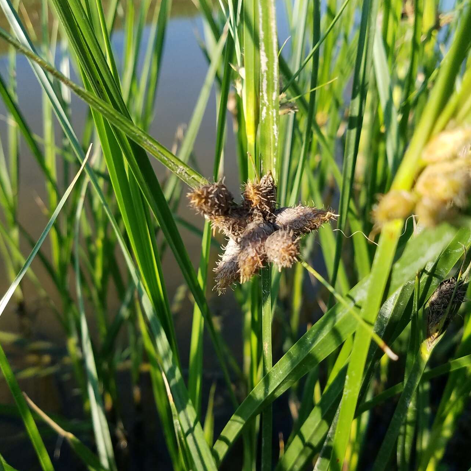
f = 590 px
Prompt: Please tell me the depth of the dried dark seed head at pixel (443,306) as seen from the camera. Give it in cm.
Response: About 20 centimetres.

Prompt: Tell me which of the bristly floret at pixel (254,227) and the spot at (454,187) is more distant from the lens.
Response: The bristly floret at pixel (254,227).

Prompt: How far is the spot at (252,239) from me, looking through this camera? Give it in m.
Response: About 0.18 metres.

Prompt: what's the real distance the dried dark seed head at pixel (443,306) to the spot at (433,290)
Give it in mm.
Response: About 7 millimetres.

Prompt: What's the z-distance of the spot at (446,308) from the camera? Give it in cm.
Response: About 20 centimetres.

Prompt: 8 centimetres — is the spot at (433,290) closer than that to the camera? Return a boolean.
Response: False

